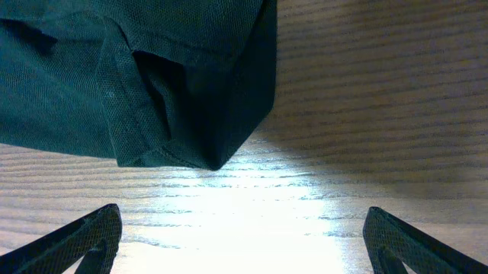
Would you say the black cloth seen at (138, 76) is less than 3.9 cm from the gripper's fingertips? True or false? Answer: false
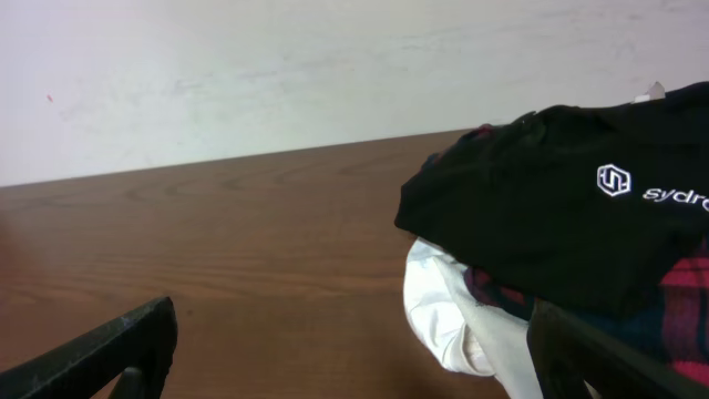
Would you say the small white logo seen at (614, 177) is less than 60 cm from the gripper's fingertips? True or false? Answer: true
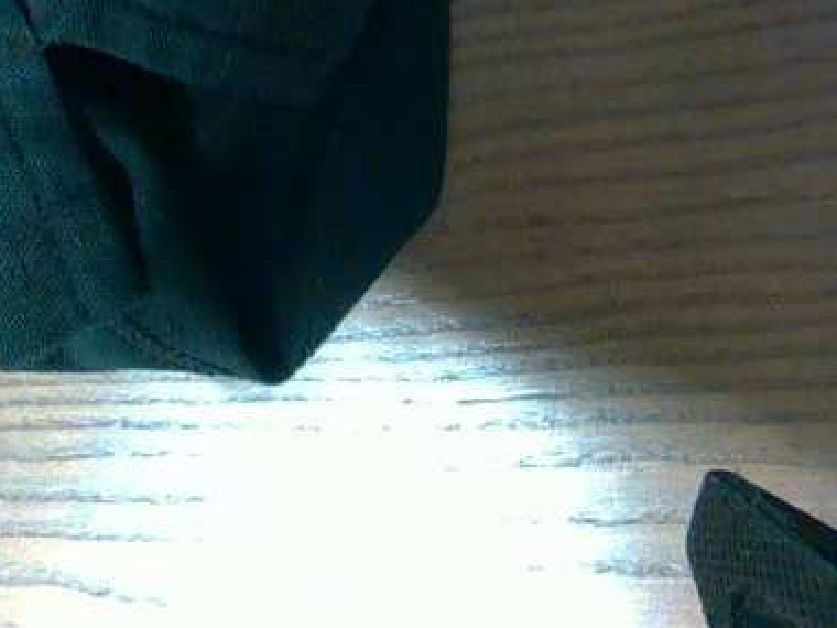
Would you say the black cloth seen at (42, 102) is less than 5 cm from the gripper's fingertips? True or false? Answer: false
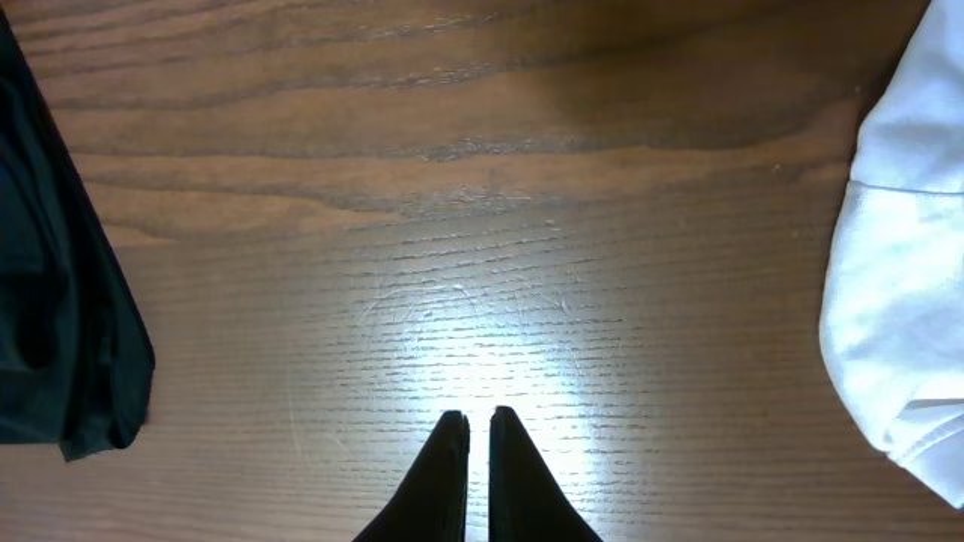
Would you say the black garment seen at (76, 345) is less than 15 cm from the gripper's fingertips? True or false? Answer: false
